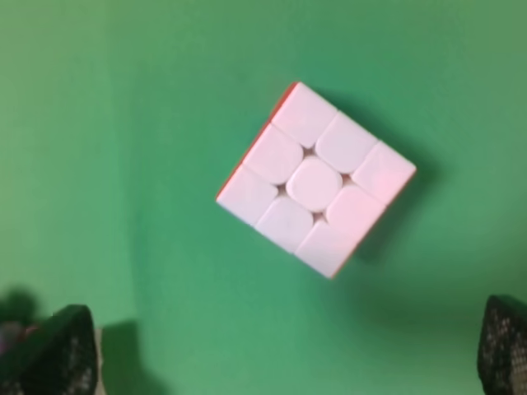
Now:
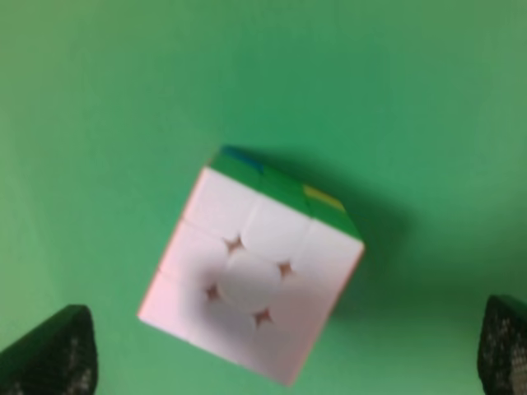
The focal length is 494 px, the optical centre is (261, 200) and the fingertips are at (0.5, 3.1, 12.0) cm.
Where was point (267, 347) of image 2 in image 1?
[318, 242]
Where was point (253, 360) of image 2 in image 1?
[303, 252]
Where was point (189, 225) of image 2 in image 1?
[275, 127]
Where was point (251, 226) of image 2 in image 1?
[325, 136]
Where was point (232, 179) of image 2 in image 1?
[318, 95]
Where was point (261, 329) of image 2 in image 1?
[316, 226]
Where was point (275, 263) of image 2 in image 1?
[339, 172]
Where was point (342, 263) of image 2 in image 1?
[396, 179]
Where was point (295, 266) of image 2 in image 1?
[355, 176]
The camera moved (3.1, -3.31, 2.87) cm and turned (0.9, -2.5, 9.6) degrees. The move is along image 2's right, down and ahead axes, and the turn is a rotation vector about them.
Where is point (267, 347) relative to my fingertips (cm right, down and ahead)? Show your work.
Same point in image 1: (318, 242)
Lens distortion: small
Without the rotation = (318, 242) rotated by (-0.9, 2.5, -9.6) degrees = (347, 238)
Shift in y = 238 − 347 = -109 px
Pixels from centre = 238 − 200 = 38 px
Depth = (focal length × move down − pixels from centre × move ahead) ÷ shift = (494 × (-3.31) − 38 × 2.87) ÷ (-109) = (-1635.14 − 109.06) ÷ (-109) = -1744.2 ÷ (-109) = 16.0 cm
Right of the camera = (x − centre x) × depth ÷ focal length = (267 − 261) × 16.0 ÷ 494 = 0.2 cm
Down from the camera = (y − centre y) × depth ÷ focal length = (347 − 200) × 16.0 ÷ 494 = 4.8 cm
From the fingertips = (right, down, depth) − fingertips = (0.2, 4.8, 16.0) − (0.5, 3.1, 12.0) = (-0.3, 1.7, 4.0) cm
Between the fingers? no
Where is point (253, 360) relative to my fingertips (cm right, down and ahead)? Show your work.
Same point in image 1: (303, 252)
Lens distortion: small
Without the rotation = (303, 252) rotated by (-0.9, 2.5, -9.6) degrees = (334, 251)
Shift in y = 251 − 360 = -109 px
Pixels from centre = 251 − 200 = 51 px
Depth = (focal length × move down − pixels from centre × move ahead) ÷ shift = (494 × (-3.31) − 51 × 2.87) ÷ (-109) = (-1635.14 − 146.37) ÷ (-109) = -1781.51 ÷ (-109) = 16.3 cm
Right of the camera = (x − centre x) × depth ÷ focal length = (253 − 261) × 16.3 ÷ 494 = -0.3 cm
Down from the camera = (y − centre y) × depth ÷ focal length = (360 − 200) × 16.3 ÷ 494 = 5.3 cm
From the fingertips = (right, down, depth) − fingertips = (-0.3, 5.3, 16.3) − (0.5, 3.1, 12.0) = (-0.8, 2.2, 4.3) cm
Between the fingers? no
